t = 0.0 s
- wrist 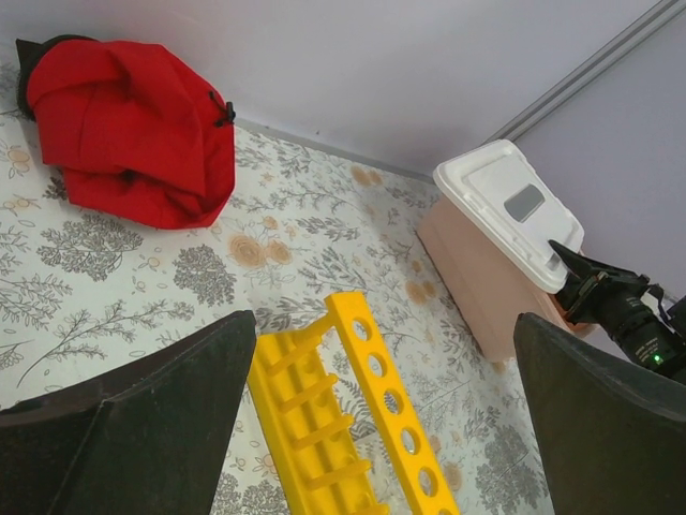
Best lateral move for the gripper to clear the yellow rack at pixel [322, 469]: right.
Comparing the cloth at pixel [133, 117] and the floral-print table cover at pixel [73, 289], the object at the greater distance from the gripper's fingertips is the cloth.
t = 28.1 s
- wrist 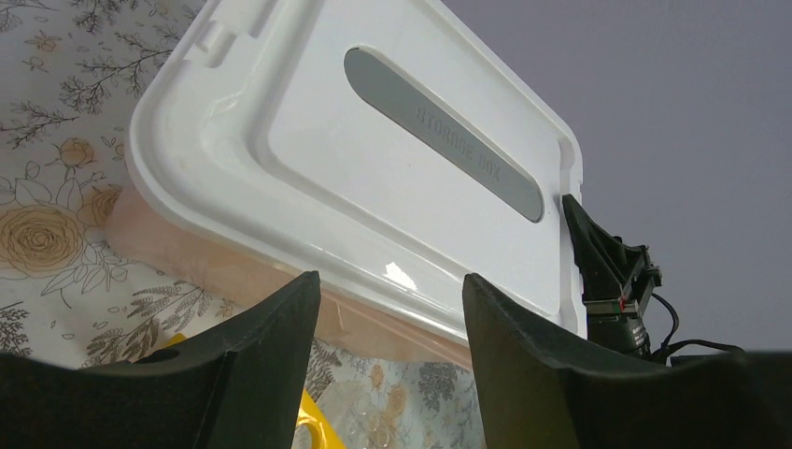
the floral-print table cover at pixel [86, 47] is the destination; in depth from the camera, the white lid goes farther
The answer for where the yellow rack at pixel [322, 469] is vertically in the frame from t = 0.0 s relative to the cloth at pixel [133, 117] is down.
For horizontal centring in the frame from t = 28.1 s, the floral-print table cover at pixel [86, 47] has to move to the right.
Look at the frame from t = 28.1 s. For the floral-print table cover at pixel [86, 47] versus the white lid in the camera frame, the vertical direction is up.
